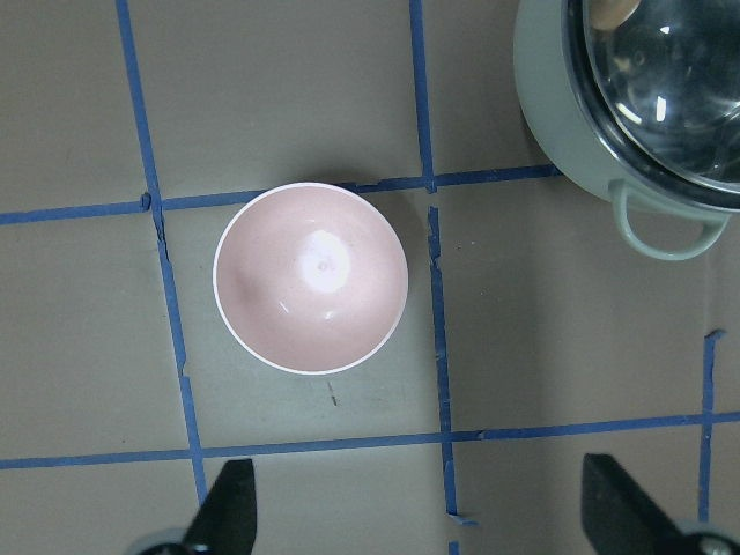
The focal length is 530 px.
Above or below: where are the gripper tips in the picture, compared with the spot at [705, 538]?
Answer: above
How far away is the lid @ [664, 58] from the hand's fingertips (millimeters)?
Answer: 375 mm
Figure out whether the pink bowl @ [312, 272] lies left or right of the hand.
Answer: left
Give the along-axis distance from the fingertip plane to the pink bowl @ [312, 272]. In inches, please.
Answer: 12 in
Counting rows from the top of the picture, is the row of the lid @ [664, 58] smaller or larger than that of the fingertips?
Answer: smaller
